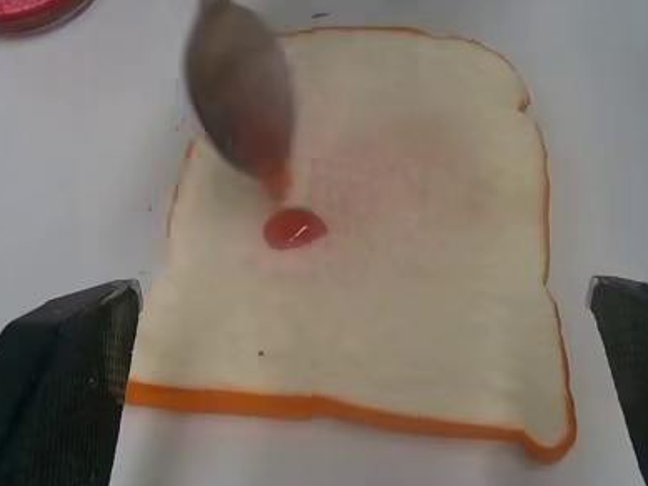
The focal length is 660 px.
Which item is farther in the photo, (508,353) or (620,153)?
(620,153)

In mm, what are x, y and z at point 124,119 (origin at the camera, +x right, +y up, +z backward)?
(-69, 43, -226)

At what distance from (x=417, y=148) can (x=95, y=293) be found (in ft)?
0.38

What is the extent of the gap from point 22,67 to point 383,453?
0.20 meters

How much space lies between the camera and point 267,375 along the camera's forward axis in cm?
15.1

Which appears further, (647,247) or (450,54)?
(450,54)

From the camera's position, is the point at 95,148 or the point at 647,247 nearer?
the point at 647,247

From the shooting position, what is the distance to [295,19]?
24.9 centimetres

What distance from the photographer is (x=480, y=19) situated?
0.23 meters

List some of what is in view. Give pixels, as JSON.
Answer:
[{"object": "spoon", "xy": [232, 72]}]

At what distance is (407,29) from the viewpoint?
0.721 feet

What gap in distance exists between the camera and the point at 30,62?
251 mm

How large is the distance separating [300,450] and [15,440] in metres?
0.10

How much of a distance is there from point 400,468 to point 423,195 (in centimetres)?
7.1

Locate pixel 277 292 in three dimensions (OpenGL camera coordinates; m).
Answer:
(-0.012, -0.012, -0.165)

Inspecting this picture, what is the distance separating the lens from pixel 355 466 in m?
0.15

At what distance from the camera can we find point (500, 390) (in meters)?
0.14

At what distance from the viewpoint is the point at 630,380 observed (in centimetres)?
9.2
